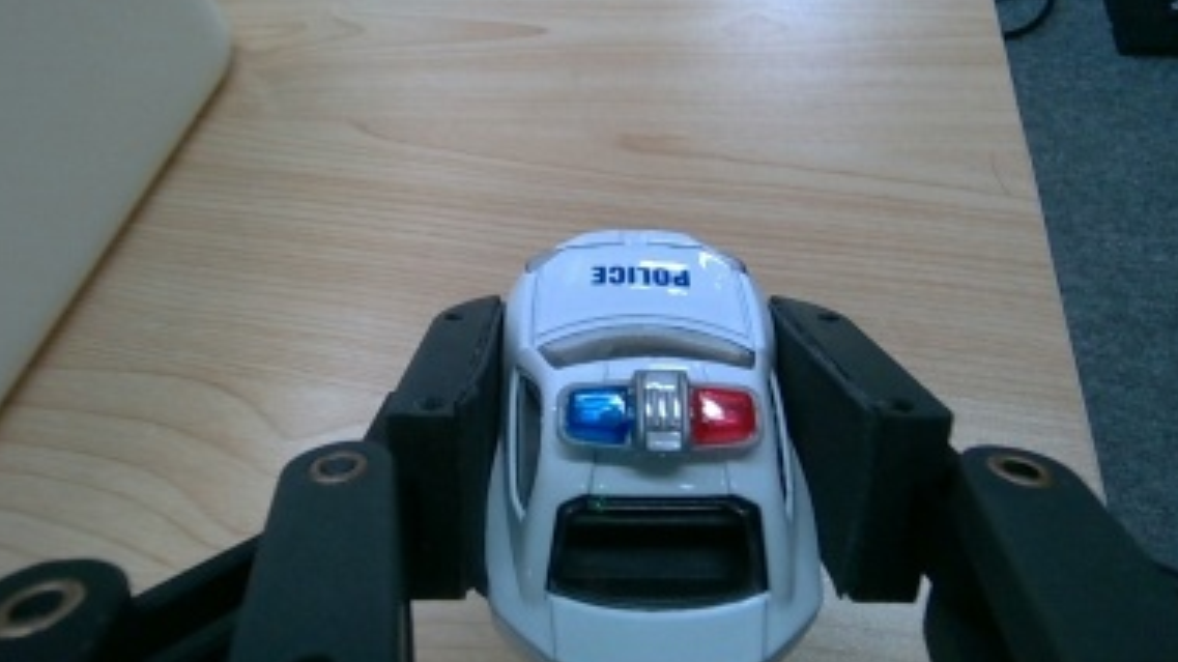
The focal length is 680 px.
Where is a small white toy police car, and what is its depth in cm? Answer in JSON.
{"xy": [654, 560], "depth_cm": 7.4}
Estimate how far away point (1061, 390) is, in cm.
15.6
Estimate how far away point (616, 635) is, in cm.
6.9
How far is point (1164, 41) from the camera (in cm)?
103.5
